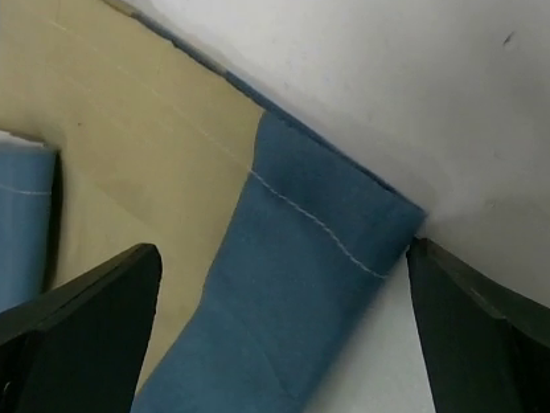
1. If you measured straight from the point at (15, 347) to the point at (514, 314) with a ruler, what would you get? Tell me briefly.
The point at (15, 347) and the point at (514, 314) are 8.0 cm apart.
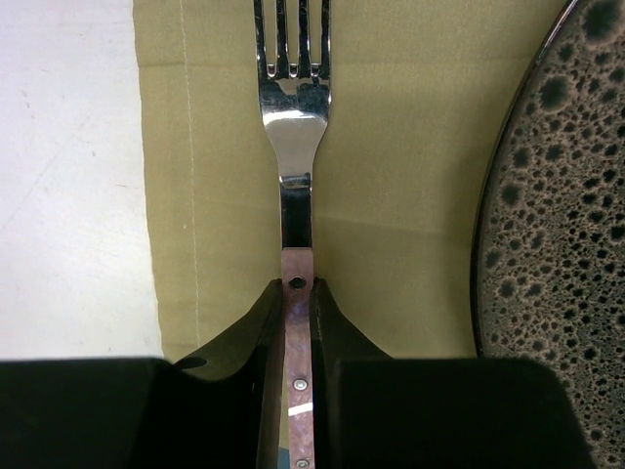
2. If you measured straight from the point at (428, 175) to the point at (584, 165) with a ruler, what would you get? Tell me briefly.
The point at (428, 175) and the point at (584, 165) are 4.1 cm apart.
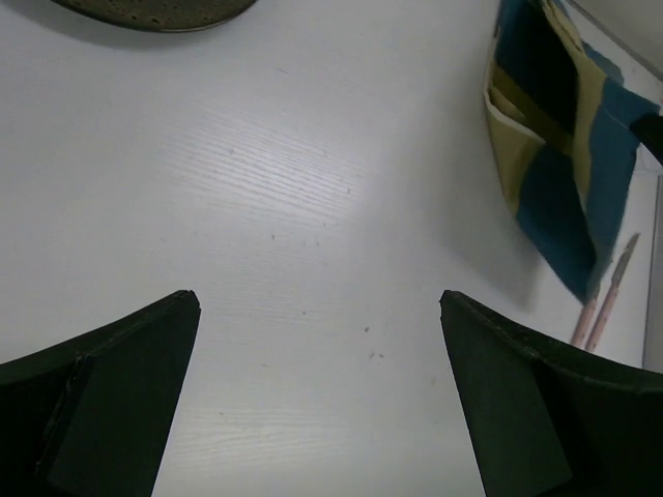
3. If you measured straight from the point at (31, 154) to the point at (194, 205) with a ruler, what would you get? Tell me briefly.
The point at (31, 154) and the point at (194, 205) are 10.8 cm apart.
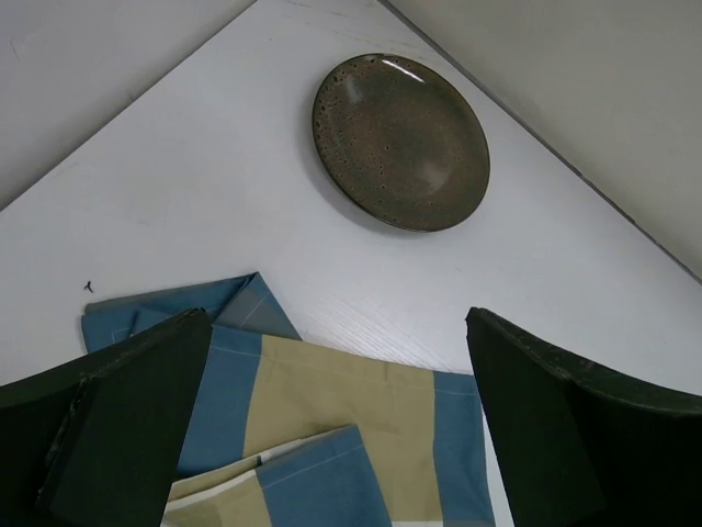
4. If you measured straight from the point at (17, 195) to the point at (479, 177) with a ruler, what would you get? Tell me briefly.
The point at (17, 195) and the point at (479, 177) are 50.1 cm apart.
